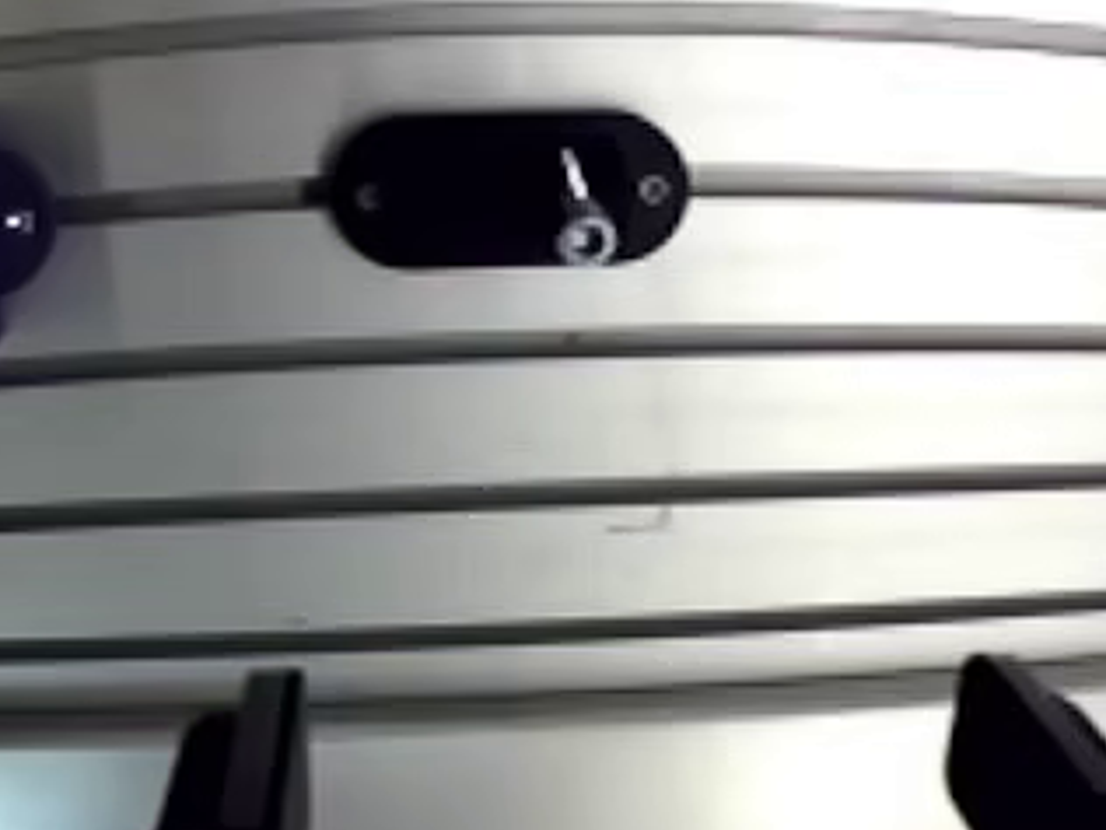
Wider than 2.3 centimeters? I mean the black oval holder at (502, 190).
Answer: Yes
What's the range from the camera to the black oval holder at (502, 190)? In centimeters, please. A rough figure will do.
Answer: Roughly 37 centimeters from the viewpoint.
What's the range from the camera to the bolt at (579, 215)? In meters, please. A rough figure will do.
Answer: About 0.34 meters from the camera.
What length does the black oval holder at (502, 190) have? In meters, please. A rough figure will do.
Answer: Roughly 0.11 meters at its longest.
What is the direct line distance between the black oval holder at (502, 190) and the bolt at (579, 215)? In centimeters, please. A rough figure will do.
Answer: About 4 centimeters, straight-line.
